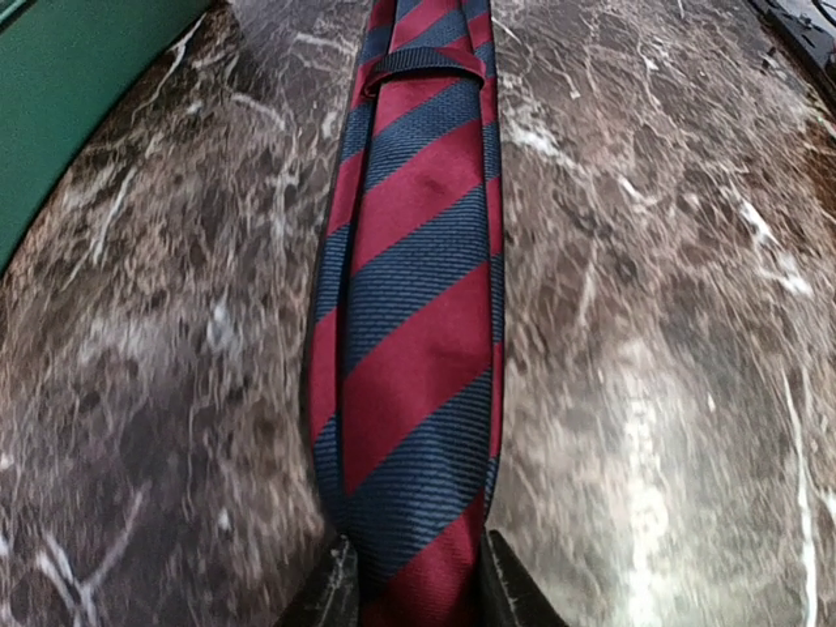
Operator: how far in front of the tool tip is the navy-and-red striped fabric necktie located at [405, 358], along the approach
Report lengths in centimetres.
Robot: Roughly 2.9 cm.
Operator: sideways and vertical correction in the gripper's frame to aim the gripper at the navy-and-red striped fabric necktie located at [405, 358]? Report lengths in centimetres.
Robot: Left 0.3 cm, then up 3.5 cm.
